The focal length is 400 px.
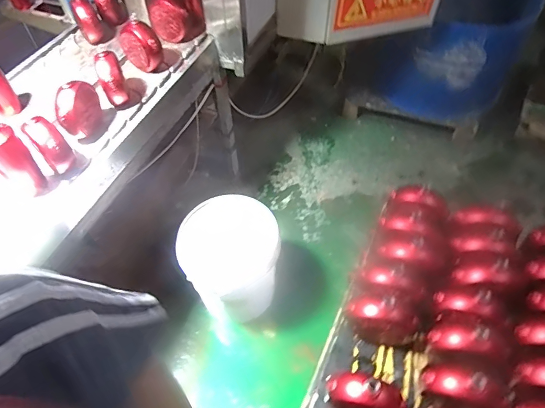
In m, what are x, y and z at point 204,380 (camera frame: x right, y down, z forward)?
(-0.225, 0.583, 1.293)

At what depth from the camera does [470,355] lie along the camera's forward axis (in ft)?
2.851

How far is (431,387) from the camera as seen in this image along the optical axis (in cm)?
75.5

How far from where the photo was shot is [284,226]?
166.3cm

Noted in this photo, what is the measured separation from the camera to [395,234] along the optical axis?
3.137 ft

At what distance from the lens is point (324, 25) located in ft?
4.528

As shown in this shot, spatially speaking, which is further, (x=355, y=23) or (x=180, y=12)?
(x=355, y=23)

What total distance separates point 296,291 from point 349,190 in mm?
531

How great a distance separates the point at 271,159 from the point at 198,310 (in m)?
0.794

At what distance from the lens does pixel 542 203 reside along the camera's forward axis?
1.724m

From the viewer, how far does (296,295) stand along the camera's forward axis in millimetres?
1528

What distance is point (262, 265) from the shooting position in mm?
1294

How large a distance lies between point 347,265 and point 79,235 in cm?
98.0

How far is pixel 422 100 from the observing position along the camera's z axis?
71.61 inches

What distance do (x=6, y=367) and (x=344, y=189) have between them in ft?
5.568

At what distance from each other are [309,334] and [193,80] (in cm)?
90.4

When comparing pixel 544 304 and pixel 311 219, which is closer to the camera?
pixel 544 304

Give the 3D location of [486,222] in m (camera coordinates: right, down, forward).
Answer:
(0.477, 0.041, 0.936)

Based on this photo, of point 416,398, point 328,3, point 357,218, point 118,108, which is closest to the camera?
point 416,398

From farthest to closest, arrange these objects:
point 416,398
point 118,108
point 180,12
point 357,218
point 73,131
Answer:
1. point 357,218
2. point 180,12
3. point 118,108
4. point 73,131
5. point 416,398

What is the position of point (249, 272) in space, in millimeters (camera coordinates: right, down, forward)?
(-78, 226, 1296)

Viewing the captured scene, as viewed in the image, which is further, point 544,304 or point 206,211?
point 206,211

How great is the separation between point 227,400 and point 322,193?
92.9cm
